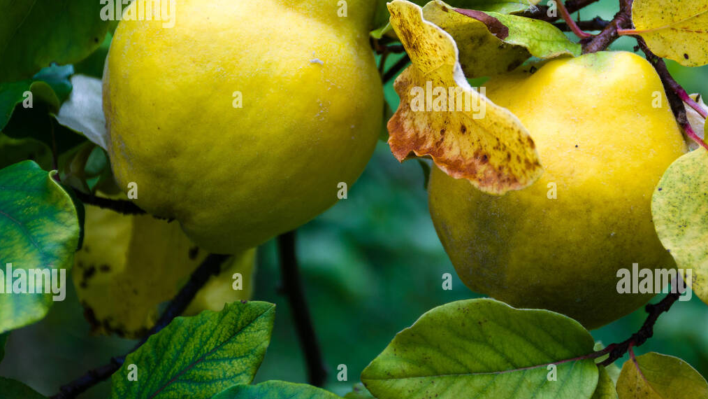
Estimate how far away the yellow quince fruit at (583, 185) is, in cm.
62.4
